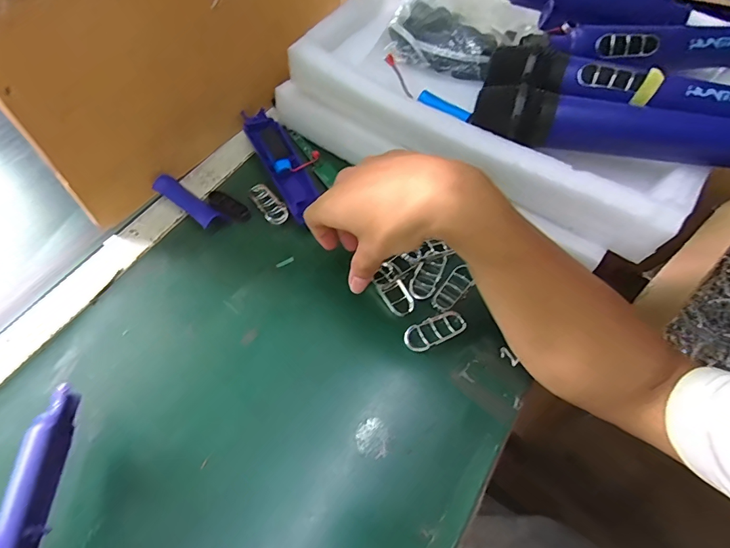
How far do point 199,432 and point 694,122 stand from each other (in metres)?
0.424

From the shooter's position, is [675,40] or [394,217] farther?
[675,40]

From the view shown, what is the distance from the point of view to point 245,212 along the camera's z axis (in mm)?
407

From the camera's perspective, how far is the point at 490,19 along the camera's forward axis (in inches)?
17.76

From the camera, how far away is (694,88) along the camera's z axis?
337 millimetres

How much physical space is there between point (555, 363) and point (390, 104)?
0.799 ft

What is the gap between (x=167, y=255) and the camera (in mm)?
377

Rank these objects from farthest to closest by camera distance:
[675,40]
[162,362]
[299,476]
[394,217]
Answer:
[675,40] > [162,362] > [299,476] > [394,217]

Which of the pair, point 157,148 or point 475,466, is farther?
point 157,148

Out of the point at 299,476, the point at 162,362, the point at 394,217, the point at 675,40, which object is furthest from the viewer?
the point at 675,40

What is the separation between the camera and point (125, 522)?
0.265 m

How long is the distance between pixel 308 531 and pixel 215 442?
3.51 inches

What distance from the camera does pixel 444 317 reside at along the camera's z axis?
1.173 feet

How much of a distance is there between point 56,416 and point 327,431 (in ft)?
0.605

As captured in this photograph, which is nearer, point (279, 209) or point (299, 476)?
point (299, 476)

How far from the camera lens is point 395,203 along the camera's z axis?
0.840 ft

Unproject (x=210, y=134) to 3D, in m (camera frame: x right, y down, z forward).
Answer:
(-0.170, -0.152, 0.435)

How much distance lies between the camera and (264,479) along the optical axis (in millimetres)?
287

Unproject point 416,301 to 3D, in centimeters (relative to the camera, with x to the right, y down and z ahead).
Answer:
(4.3, 2.4, 36.6)

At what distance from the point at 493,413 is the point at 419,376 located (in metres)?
0.059

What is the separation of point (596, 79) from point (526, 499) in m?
0.830

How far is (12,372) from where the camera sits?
0.313 metres

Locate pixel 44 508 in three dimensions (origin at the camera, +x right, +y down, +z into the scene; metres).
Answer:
(-0.207, 0.152, 0.245)
